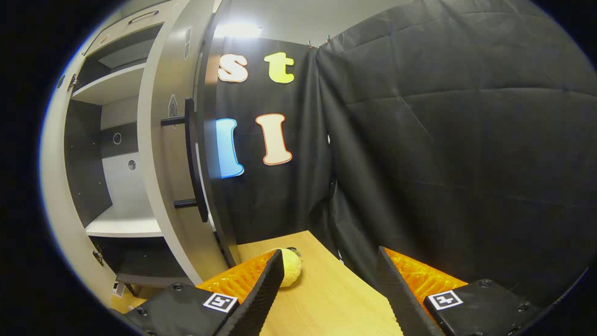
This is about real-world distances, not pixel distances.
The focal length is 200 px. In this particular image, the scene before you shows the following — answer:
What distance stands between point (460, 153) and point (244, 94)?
99.4cm

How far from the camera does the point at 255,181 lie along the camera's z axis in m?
0.95

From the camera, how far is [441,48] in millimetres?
395

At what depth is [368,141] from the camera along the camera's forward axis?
819 mm

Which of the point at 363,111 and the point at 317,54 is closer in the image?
the point at 363,111

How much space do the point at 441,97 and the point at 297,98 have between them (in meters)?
0.81

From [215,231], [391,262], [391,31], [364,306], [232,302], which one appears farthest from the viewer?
[391,31]

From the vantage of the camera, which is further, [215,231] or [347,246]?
[347,246]

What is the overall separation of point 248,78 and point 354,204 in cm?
97.4

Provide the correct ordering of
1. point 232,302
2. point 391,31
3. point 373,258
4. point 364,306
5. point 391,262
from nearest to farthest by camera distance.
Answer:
point 232,302 < point 391,262 < point 364,306 < point 391,31 < point 373,258

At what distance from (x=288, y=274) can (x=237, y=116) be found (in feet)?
2.65

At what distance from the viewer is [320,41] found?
1148 mm

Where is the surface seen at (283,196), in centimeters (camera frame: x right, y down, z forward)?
(-8.5, 17.6, 105.4)

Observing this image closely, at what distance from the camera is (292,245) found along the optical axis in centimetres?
86.1

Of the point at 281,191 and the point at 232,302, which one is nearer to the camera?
the point at 232,302

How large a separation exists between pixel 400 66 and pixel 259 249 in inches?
42.92

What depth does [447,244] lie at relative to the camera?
19.93 inches

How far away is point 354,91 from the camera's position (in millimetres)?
841

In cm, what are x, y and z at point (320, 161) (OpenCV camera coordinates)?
(12.7, -4.2, 110.5)

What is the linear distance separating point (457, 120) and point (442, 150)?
130 mm

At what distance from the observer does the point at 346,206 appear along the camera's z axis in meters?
1.07

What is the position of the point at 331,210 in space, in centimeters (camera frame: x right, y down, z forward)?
(19.2, 29.5, 112.4)

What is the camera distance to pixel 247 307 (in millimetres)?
66
